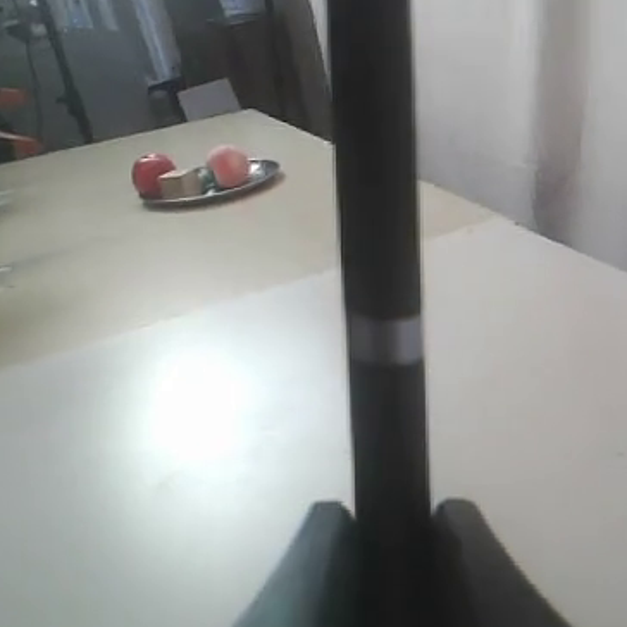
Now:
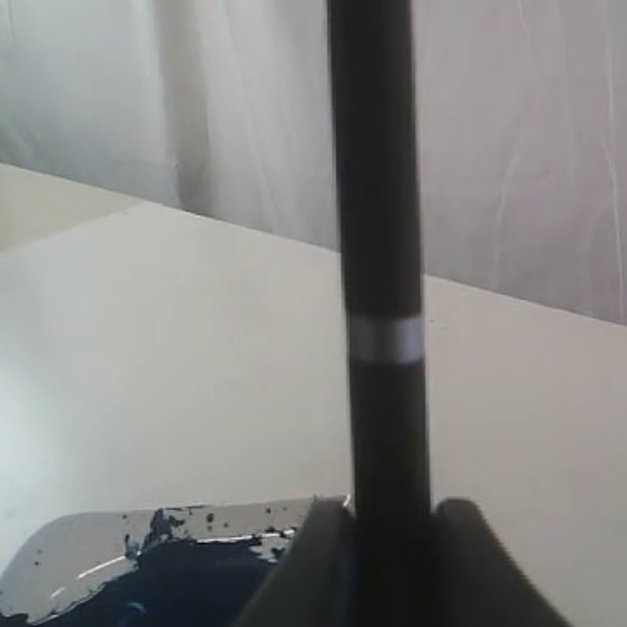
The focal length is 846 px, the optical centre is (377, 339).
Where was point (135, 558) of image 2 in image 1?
out of view
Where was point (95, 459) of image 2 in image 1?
hidden
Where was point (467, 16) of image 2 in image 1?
out of view
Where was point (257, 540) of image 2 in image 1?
out of view
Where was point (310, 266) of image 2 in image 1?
out of view
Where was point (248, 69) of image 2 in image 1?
out of view
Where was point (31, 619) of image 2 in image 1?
out of view
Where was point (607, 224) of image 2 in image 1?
out of view
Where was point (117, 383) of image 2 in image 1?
[463, 477]
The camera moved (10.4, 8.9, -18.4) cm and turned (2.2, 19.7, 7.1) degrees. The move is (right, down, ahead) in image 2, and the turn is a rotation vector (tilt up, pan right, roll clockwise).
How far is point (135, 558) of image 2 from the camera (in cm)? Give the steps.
Match in image 1: out of view, so can't triangulate
Depth by eye ≈ 52.8 cm
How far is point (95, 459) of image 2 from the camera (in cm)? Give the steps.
Match in image 1: hidden, so can't triangulate
Depth by eye ≈ 67.5 cm
